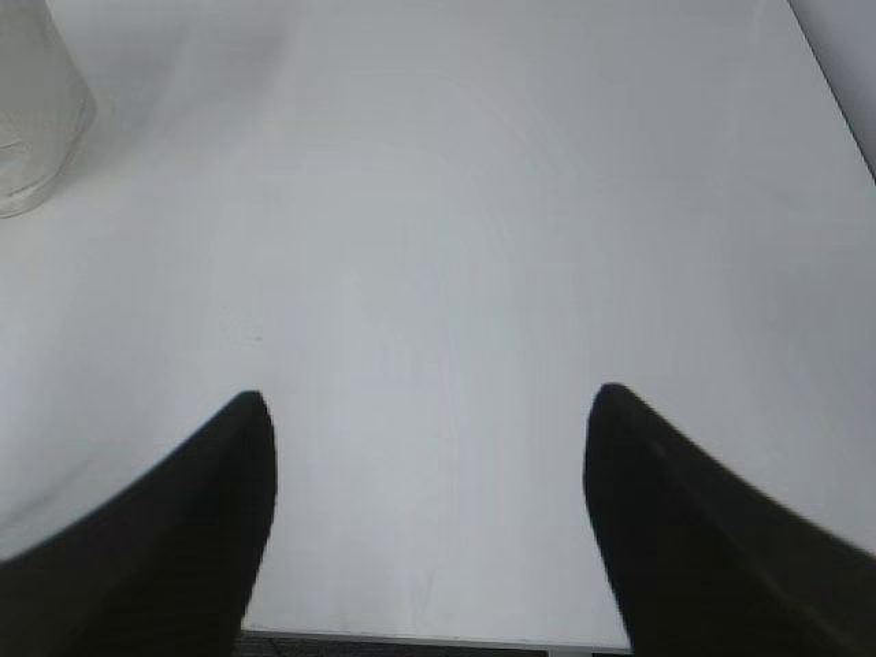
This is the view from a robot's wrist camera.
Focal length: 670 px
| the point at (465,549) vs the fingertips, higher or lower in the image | lower |
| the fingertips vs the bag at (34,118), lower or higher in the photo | lower |
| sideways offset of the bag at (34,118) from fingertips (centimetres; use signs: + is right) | -23.4 |
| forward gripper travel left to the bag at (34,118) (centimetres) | 32.3 |
